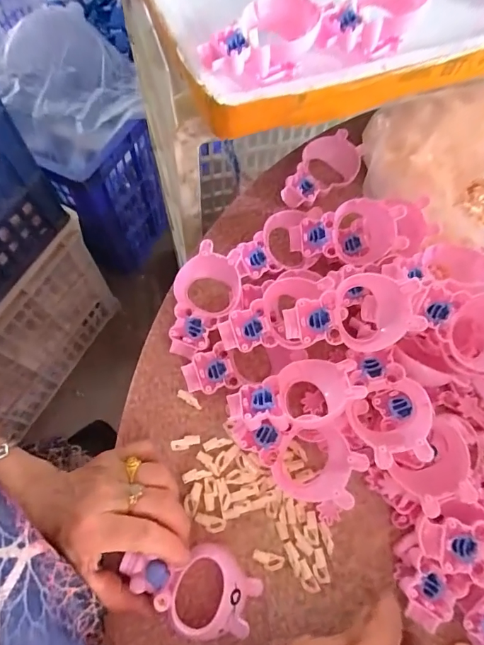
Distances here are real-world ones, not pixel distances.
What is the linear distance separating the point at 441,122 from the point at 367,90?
0.15m

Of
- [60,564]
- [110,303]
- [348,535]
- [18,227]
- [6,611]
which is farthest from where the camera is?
[110,303]

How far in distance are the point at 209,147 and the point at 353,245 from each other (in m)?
0.62

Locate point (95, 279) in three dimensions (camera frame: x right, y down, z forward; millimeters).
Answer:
(-363, -106, 994)

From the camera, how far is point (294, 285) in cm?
34.6

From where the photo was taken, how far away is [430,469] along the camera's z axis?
0.32m

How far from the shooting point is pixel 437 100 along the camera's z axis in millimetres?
402

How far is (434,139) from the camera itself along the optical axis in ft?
1.36

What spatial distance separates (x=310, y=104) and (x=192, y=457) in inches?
11.64

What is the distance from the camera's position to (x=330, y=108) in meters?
0.32

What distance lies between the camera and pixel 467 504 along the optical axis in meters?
0.30

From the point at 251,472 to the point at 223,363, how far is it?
0.09 m

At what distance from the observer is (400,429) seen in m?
0.31

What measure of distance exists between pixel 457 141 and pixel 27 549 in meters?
0.51

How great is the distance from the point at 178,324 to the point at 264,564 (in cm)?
20.5

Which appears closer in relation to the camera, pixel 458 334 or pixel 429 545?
pixel 429 545

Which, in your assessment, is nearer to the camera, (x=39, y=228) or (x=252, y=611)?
(x=252, y=611)

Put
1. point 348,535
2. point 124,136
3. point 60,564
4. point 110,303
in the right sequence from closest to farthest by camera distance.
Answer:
point 60,564, point 348,535, point 124,136, point 110,303

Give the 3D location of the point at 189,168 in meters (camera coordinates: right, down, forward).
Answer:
(-0.048, -0.143, 0.371)

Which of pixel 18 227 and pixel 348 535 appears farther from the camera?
pixel 18 227

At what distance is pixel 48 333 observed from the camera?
918mm

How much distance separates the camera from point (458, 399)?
35.1 cm

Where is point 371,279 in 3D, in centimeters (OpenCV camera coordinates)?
(10.0, -3.3, 31.1)
